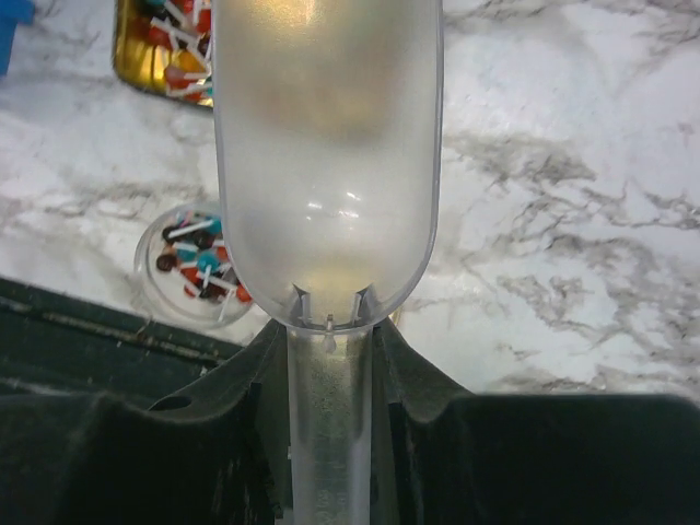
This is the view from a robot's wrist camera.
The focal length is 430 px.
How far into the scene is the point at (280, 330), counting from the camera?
122 mm

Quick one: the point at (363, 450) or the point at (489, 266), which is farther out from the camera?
the point at (489, 266)

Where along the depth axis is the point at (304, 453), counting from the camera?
124 mm

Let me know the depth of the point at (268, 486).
86 mm

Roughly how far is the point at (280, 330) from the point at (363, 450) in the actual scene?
45 mm

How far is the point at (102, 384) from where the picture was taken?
369 mm

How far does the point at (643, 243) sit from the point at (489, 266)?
117 mm

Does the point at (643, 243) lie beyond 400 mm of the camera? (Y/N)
N

